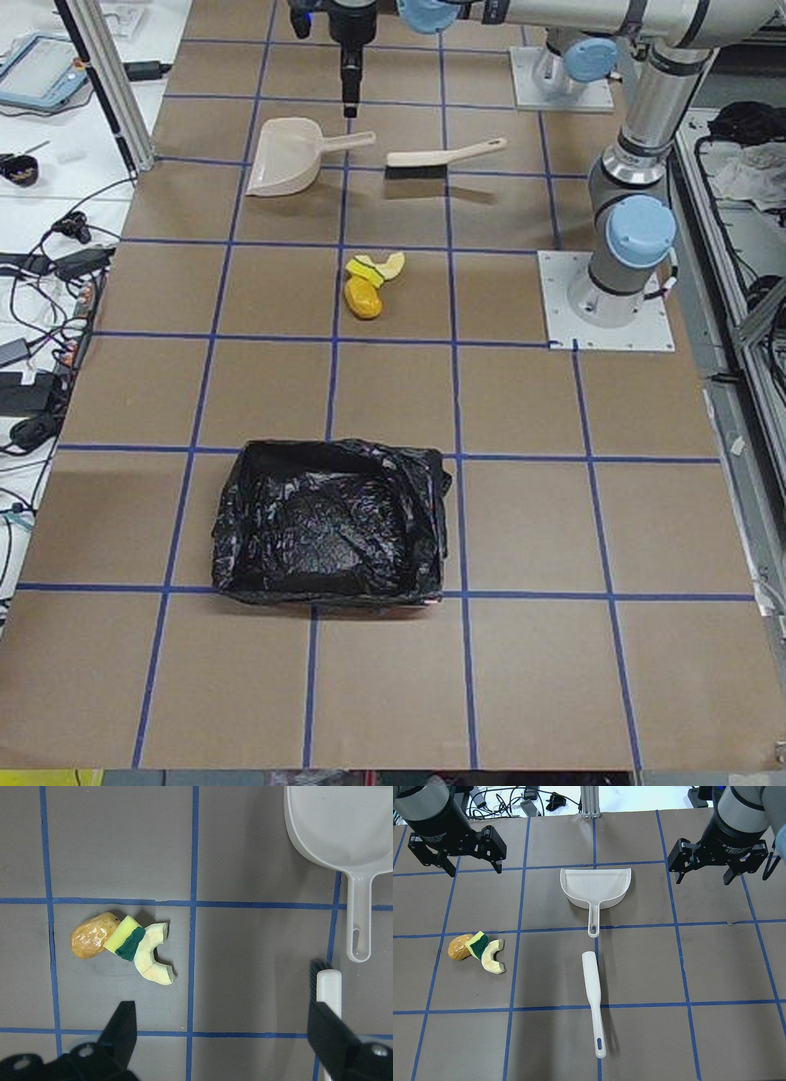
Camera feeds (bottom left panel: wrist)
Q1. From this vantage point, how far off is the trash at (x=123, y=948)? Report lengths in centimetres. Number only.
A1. 42.3

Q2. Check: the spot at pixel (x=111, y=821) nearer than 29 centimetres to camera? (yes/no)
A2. No

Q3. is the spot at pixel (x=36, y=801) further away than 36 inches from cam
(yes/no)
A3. No

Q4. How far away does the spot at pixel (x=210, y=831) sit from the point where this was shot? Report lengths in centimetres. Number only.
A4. 45.8

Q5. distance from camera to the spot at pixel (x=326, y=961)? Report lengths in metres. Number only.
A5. 0.490

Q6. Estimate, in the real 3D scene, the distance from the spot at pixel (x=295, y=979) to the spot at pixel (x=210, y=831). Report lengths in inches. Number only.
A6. 11.3

